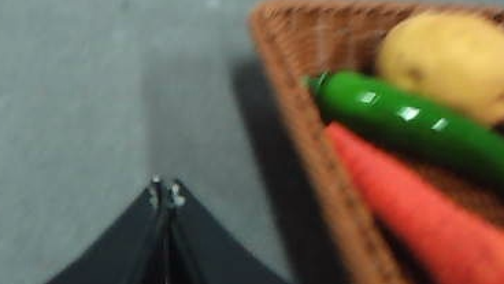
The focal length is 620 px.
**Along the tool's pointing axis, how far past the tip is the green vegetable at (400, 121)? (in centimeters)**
19.8 centimeters.

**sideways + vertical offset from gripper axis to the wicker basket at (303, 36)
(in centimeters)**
Right: 8.6 centimeters and down: 4.5 centimeters.

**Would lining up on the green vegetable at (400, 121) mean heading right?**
Yes.

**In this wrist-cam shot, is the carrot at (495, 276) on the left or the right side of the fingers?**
Right.

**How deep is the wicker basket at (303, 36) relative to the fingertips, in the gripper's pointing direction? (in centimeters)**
27.6 centimeters.

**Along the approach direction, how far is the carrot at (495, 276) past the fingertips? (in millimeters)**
88 millimeters.

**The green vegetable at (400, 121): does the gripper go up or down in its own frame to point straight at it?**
Down.

